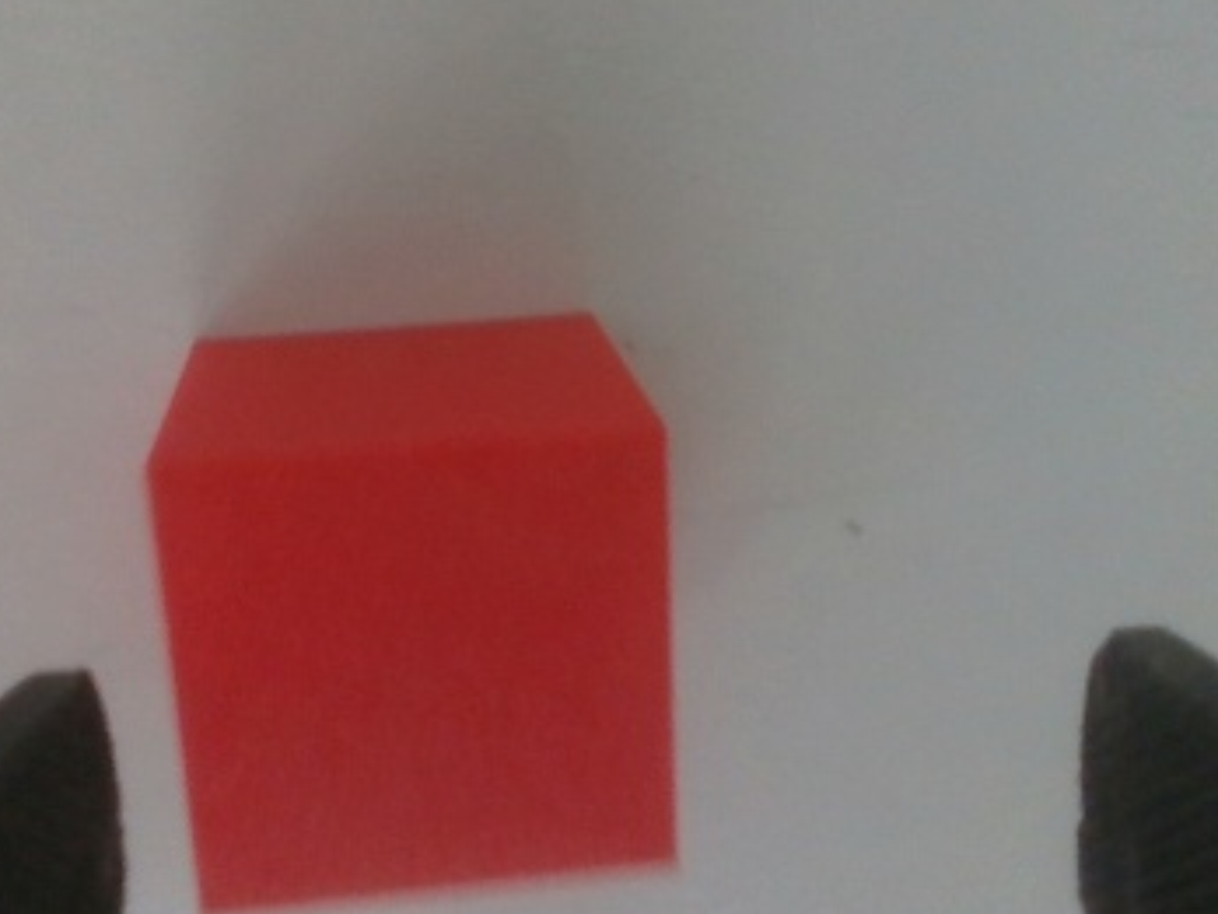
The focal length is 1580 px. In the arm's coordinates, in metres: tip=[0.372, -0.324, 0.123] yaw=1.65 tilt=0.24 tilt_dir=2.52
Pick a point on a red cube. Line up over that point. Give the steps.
Red cube: pixel (411, 471)
Where the gripper would land: (571, 630)
Error right in the picture ≈ -0.014 m
Error up in the picture ≈ 0.017 m
Picture right, in the arm's axes = (cos(yaw), sin(yaw)) = (cos(1.65), sin(1.65)) = (-0.079, 0.997)
Picture up, in the arm's axes = (-sin(yaw), cos(yaw)) = (-0.997, -0.079)
Move = error right × picture right + error up × picture up = -0.014 × (-0.079, 0.997) + 0.017 × (-0.997, -0.079) = (-0.016, -0.015) m
Target = tip + move = (0.372, -0.324) + (-0.016, -0.015) = (0.356, -0.339) m
Distance to move = √((-0.016)² + (-0.015)²) = 0.022 m
Already lined up (within 0.02 m)? 0.022 ≥ 0.02, so no
